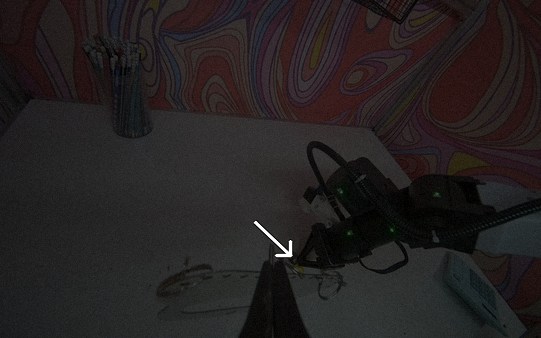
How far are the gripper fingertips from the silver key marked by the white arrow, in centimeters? Roughly 33 centimetres.
